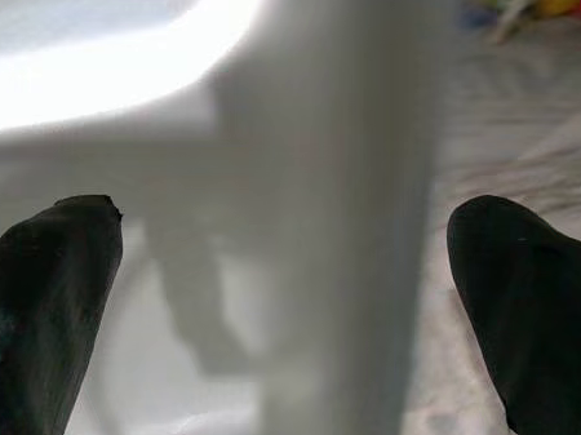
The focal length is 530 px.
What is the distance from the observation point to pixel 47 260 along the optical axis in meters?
0.070

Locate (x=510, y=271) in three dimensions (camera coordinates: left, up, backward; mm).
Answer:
(-34, -8, -84)

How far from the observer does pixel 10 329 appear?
0.061m

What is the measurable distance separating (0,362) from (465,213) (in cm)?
8.5

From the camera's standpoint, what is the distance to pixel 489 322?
0.093 metres

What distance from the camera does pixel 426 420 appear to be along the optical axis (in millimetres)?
905

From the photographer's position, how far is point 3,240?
0.078 metres

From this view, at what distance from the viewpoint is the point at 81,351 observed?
0.273 feet

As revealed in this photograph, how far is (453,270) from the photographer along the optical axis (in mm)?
116

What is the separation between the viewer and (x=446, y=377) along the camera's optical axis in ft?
3.108

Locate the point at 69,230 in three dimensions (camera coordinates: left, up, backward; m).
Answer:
(0.034, -0.002, -0.079)

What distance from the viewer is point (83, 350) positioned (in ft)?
0.277

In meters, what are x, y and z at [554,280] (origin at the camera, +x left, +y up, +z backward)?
(-0.036, -0.009, -0.075)
